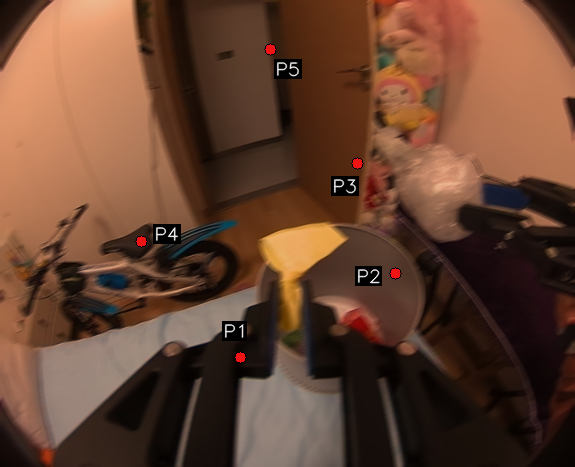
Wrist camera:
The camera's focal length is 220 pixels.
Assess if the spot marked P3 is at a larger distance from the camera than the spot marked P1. Yes
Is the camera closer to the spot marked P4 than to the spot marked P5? Yes
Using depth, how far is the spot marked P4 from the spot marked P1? ~81.0 centimeters
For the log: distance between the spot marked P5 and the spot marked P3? ~216.0 centimeters
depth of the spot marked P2 ~32.1 centimeters
